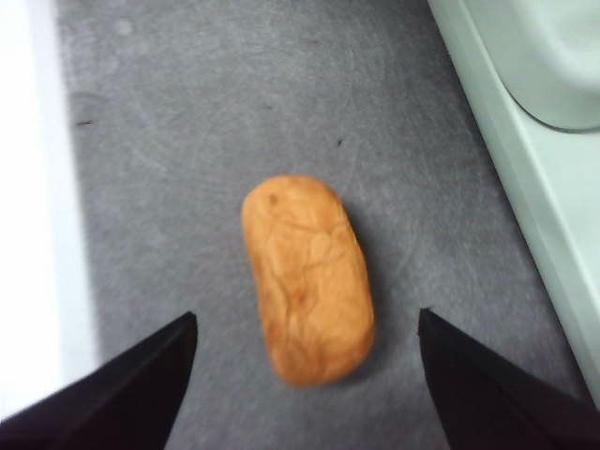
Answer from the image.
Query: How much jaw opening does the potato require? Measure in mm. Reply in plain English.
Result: Maybe 46 mm.
